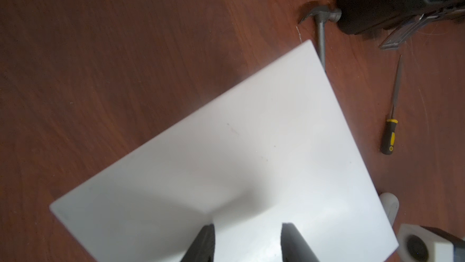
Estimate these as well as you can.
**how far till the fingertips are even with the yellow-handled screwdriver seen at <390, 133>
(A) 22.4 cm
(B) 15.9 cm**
(A)

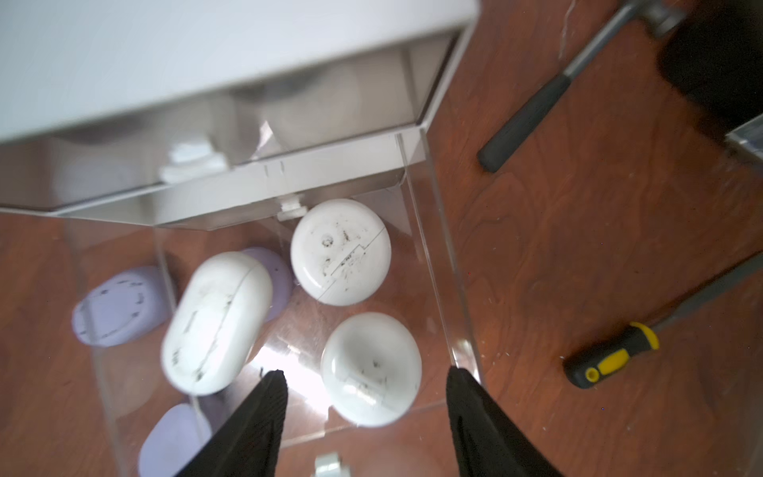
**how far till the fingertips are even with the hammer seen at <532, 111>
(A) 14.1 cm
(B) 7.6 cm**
(A)

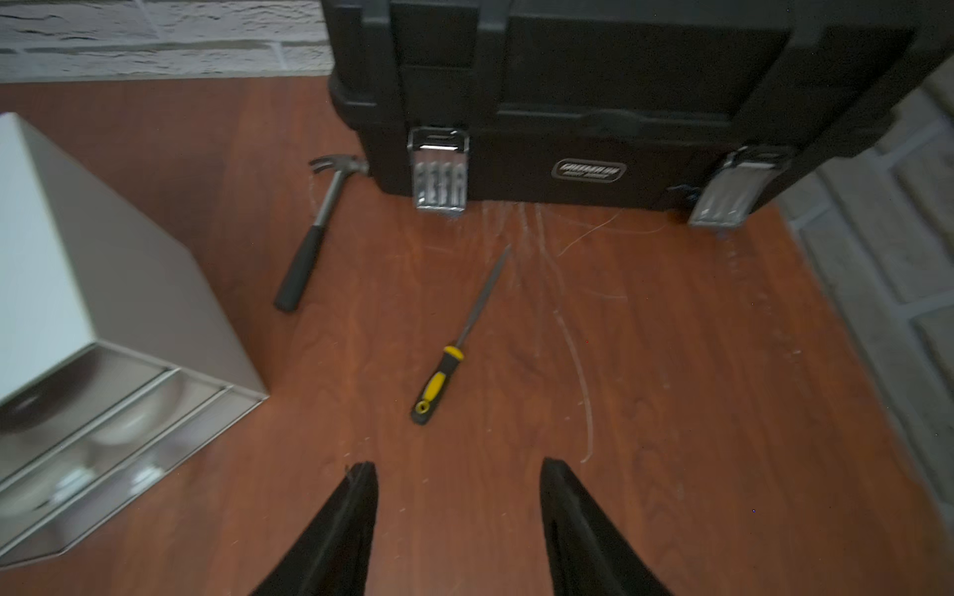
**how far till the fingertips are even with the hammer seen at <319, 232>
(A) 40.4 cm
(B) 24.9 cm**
(B)

